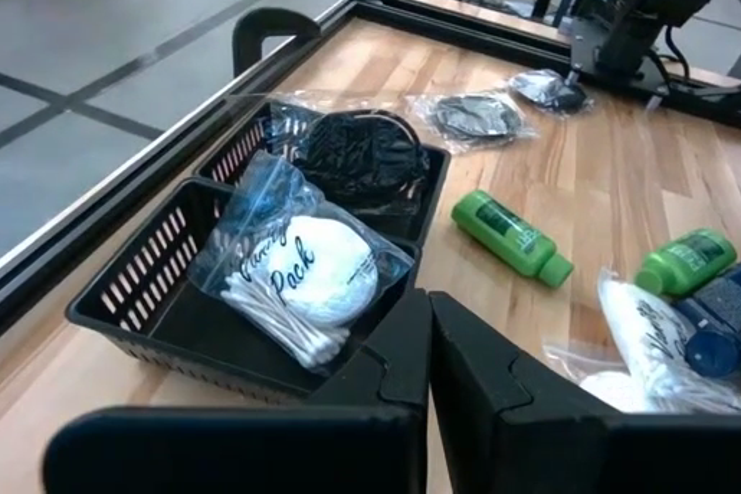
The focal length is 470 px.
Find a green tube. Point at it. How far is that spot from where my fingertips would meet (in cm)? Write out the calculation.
Where the fingertips would meet: pixel (426, 319), depth ≈ 11.0 cm
Green tube: pixel (521, 247), depth ≈ 35.3 cm
Forward = object depth - fingertip depth = 35.3 - 11.0 = 24.3 cm
Right of the fingertips ≈ 9.5 cm
Down from the fingertips ≈ -1.2 cm
Distance = √(forward² + right² + down²) = √(24.3² + 9.5² + (-1.2)²) = 26.1 cm
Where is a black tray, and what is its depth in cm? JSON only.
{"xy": [170, 326], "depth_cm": 28.5}
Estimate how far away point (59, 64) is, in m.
2.24
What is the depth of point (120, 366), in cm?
26.3
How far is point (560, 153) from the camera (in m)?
0.50
